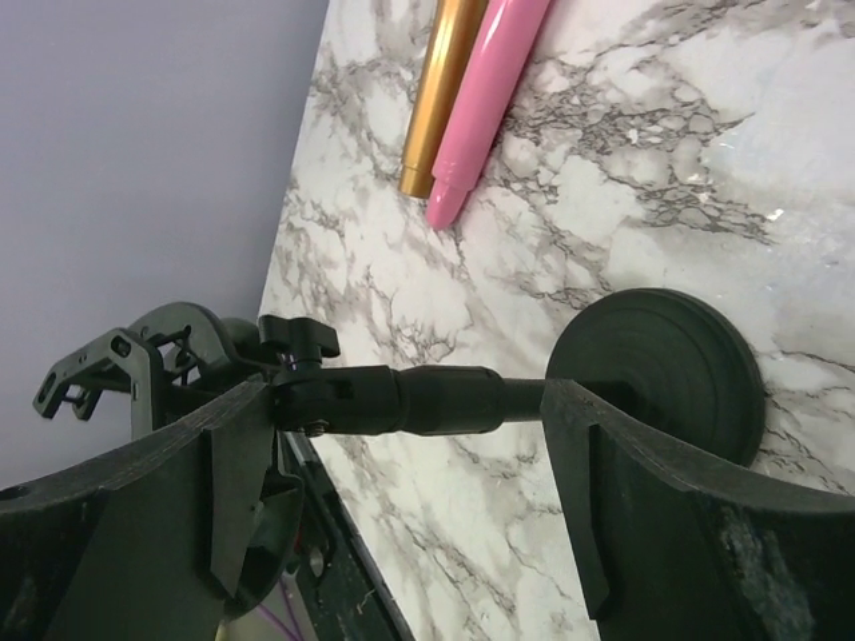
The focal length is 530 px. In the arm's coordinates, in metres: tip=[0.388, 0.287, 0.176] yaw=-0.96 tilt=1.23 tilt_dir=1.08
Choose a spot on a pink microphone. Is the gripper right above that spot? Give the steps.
Pink microphone: pixel (512, 20)
Spot straight below the gripper: (668, 387)
Error right in the image ~ -0.069 m
Error up in the image ~ 0.215 m
Image right, in the arm's axes = (cos(yaw), sin(yaw)) = (cos(-0.96), sin(-0.96)) = (0.574, -0.819)
Image up, in the arm's axes = (-sin(yaw), cos(yaw)) = (0.819, 0.574)
Move = error right * image right + error up * image up = -0.069 * (0.574, -0.819) + 0.215 * (0.819, 0.574) = (0.136, 0.180) m
Goal = tip + move = (0.388, 0.287) + (0.136, 0.180) = (0.524, 0.467) m
Distance to move = sqrt(0.136**2 + 0.180**2) = 0.226 m
Lined up (within 0.02 m)? 0.226 >= 0.02, so no
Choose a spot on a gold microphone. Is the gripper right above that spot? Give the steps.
Gold microphone: pixel (456, 23)
Spot straight below the gripper: (668, 387)
Error right in the image ~ -0.120 m
Error up in the image ~ 0.245 m
Image right, in the arm's axes = (cos(yaw), sin(yaw)) = (cos(-0.96), sin(-0.96)) = (0.574, -0.819)
Image up, in the arm's axes = (-sin(yaw), cos(yaw)) = (0.819, 0.574)
Move = error right * image right + error up * image up = -0.120 * (0.574, -0.819) + 0.245 * (0.819, 0.574) = (0.132, 0.239) m
Goal = tip + move = (0.388, 0.287) + (0.132, 0.239) = (0.520, 0.526) m
Distance to move = sqrt(0.132**2 + 0.239**2) = 0.273 m
Lined up (within 0.02 m)? 0.273 >= 0.02, so no
